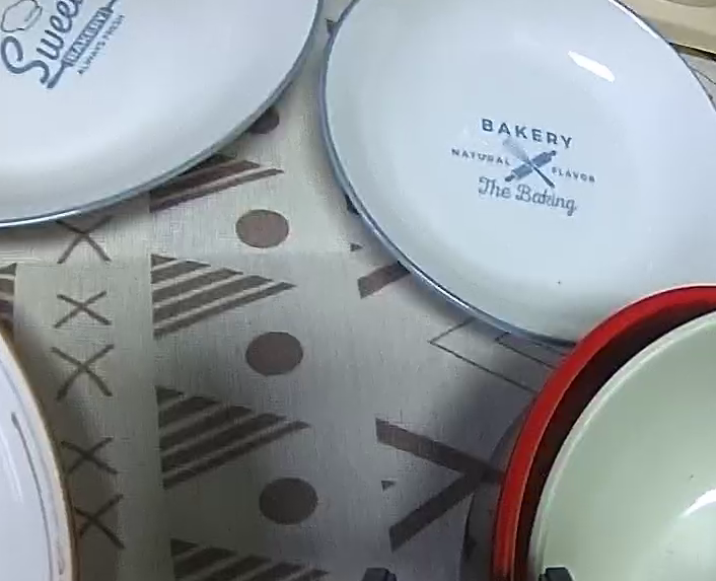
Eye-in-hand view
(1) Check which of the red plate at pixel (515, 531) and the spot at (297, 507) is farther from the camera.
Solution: spot at (297, 507)
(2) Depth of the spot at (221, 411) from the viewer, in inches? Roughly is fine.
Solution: 9
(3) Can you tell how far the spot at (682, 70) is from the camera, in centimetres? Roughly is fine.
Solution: 31
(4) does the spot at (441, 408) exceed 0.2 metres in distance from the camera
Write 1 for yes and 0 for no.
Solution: 1
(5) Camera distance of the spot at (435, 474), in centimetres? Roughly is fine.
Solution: 24
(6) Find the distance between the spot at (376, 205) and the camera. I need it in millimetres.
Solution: 254
